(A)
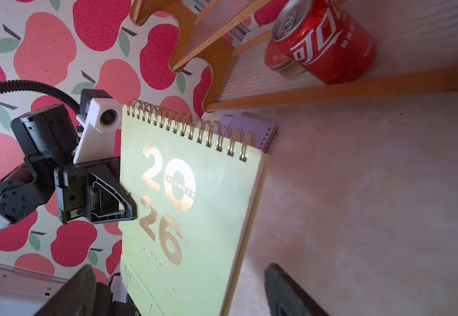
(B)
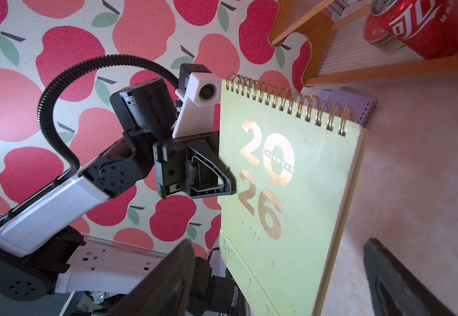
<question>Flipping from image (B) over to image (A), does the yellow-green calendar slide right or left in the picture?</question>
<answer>left</answer>
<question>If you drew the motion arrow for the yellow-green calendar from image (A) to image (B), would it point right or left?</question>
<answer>right</answer>
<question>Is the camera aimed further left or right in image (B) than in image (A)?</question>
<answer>left</answer>
